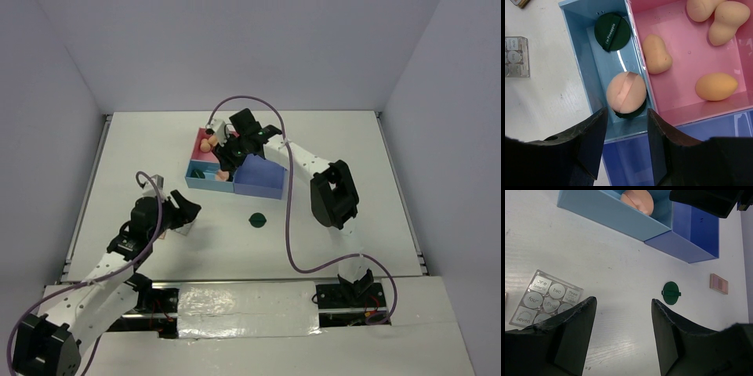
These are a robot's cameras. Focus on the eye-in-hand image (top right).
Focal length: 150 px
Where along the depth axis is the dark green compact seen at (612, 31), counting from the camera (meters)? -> 0.214 metres.
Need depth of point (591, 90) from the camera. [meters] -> 0.193 metres.
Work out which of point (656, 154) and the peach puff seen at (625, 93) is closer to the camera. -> Point (656, 154).
